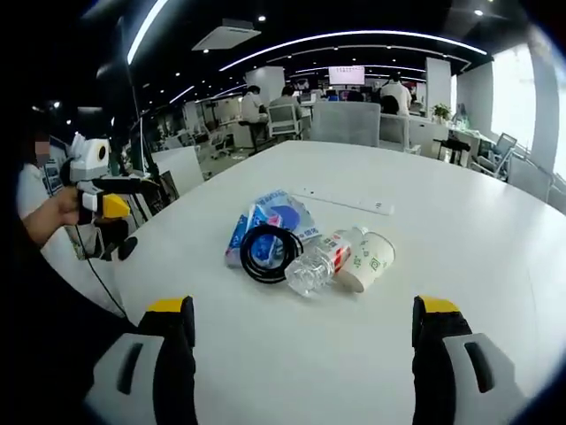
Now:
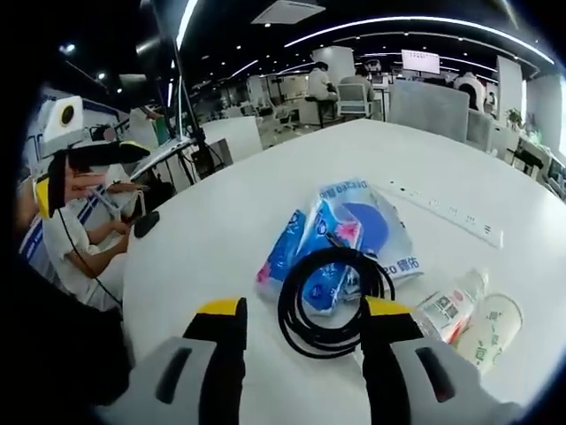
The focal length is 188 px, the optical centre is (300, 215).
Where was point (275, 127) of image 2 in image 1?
[211, 154]
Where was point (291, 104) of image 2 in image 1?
[225, 130]
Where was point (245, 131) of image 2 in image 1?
[186, 162]
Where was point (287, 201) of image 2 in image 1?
[234, 212]
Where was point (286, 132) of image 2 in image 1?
[222, 157]
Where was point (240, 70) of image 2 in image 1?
[178, 97]
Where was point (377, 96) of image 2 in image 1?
[305, 113]
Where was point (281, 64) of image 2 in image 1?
[216, 88]
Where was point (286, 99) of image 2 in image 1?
[221, 124]
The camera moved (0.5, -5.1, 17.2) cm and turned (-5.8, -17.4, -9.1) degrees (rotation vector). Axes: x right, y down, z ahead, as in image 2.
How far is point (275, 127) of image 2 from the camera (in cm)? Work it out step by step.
In image 1: (211, 154)
Lens distortion: too large to triangulate
Depth ~ 396.5 cm
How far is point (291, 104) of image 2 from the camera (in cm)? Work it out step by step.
In image 1: (225, 130)
Lens distortion: too large to triangulate
Depth ~ 404.9 cm
